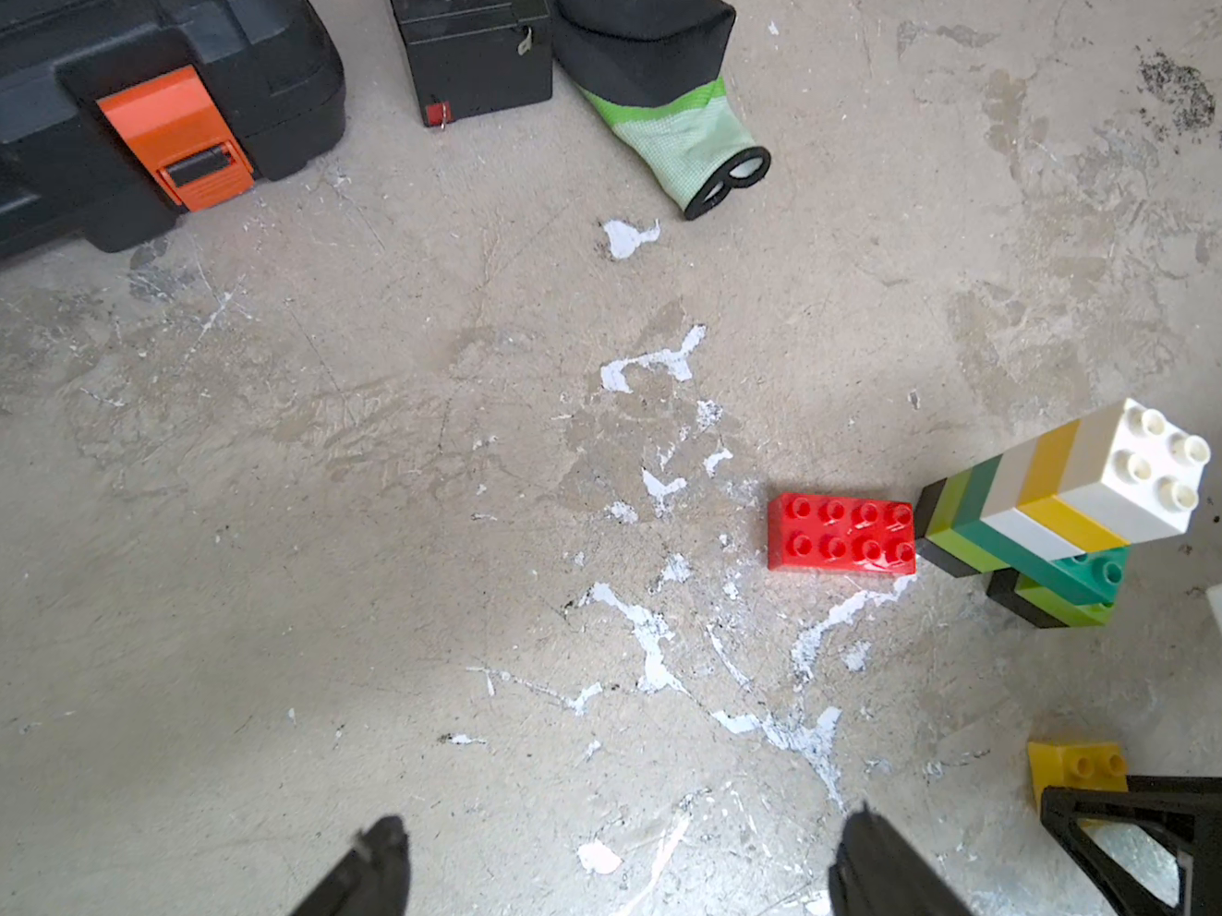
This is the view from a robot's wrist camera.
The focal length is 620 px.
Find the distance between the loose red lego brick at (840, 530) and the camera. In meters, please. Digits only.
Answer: 0.283
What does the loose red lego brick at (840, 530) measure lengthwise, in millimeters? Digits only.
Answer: 68
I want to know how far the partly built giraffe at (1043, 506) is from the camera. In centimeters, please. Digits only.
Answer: 22.2
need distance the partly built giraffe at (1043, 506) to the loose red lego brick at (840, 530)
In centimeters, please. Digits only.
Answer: 8.1
